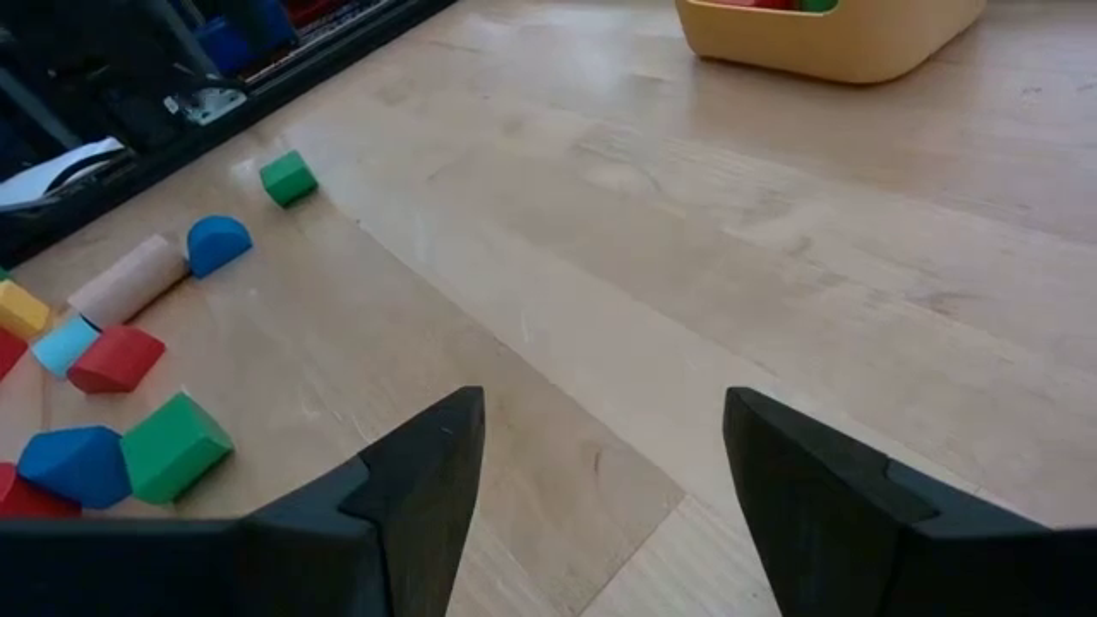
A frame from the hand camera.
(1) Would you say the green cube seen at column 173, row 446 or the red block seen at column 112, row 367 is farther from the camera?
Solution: the red block
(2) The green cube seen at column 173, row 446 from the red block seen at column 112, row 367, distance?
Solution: 10.8 cm
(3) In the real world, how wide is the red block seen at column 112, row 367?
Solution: 4.0 cm
